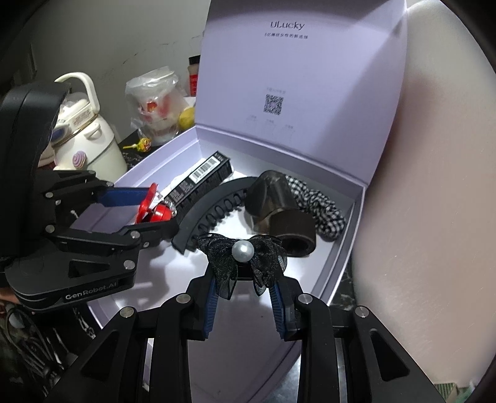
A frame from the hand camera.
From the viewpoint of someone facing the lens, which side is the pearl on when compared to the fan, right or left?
Left.
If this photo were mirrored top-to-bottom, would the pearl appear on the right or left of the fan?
Right.
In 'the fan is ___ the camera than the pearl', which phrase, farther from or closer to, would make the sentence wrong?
Closer to.
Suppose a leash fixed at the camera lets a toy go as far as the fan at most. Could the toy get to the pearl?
Yes.
